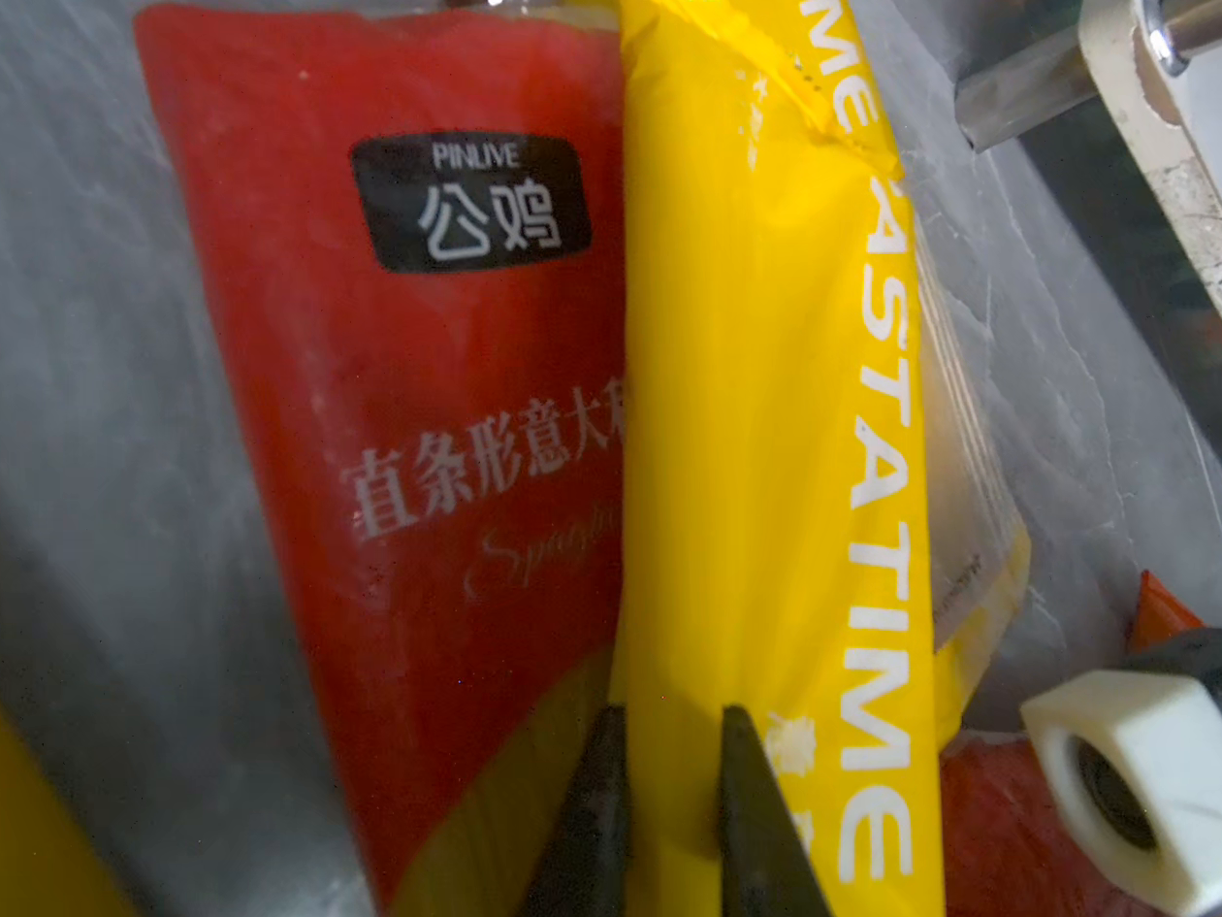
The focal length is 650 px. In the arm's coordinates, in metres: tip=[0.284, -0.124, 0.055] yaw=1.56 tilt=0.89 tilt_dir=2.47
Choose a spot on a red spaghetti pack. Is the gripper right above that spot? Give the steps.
Red spaghetti pack: pixel (406, 388)
Spot straight below the gripper: (543, 674)
Gap right in the image ~ -0.040 m
Gap up in the image ~ 0.047 m
Image right, in the arm's axes = (cos(yaw), sin(yaw)) = (cos(1.56), sin(1.56)) = (0.011, 1.000)
Image up, in the arm's axes = (-sin(yaw), cos(yaw)) = (-1.000, 0.011)
Move = gap right * image right + gap up * image up = -0.040 * (0.011, 1.000) + 0.047 * (-1.000, 0.011) = (-0.047, -0.039) m
New position = tip + move = (0.284, -0.124) + (-0.047, -0.039) = (0.237, -0.163) m
Distance to move = sqrt((-0.047)**2 + (-0.039)**2) = 0.061 m
Lined up (within 0.02 m)? 0.061 >= 0.02, so no
